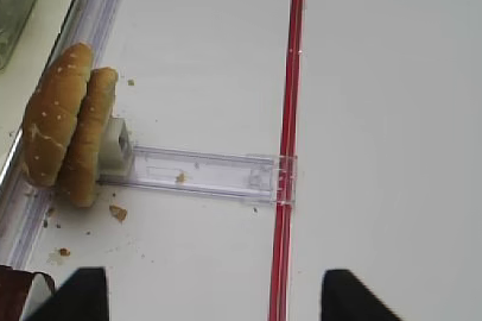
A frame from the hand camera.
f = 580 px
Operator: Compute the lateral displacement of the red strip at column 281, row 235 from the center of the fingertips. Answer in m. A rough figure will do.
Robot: 0.04 meters to the right.
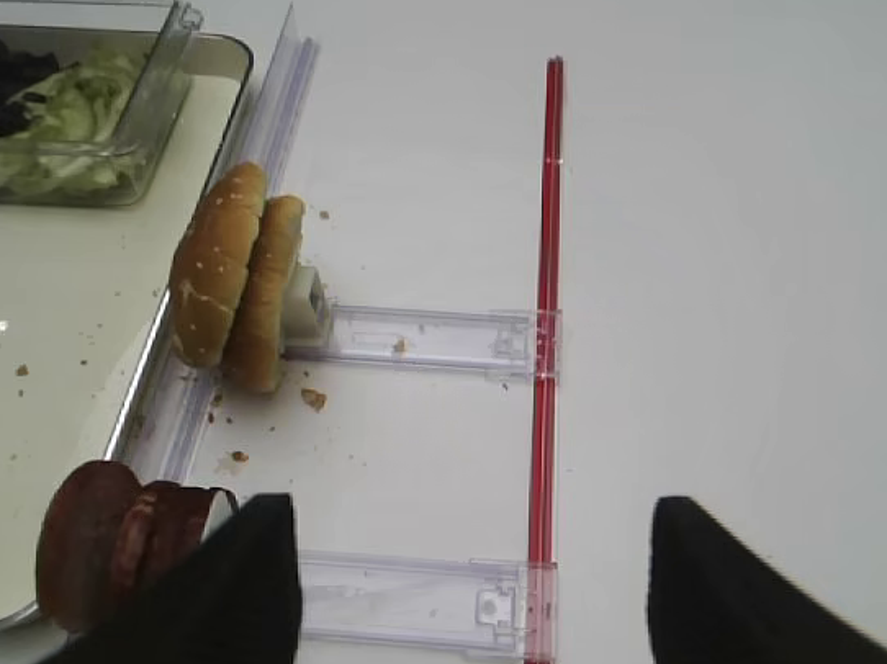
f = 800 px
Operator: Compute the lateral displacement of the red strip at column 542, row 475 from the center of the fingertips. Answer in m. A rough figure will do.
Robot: 0.03 meters to the right.
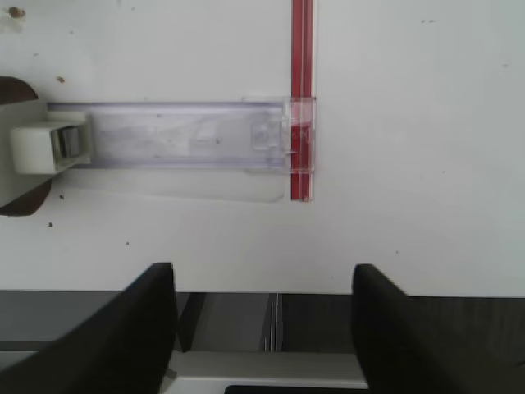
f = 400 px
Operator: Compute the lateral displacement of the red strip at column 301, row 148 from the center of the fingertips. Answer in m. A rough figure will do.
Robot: 0.02 meters to the right.
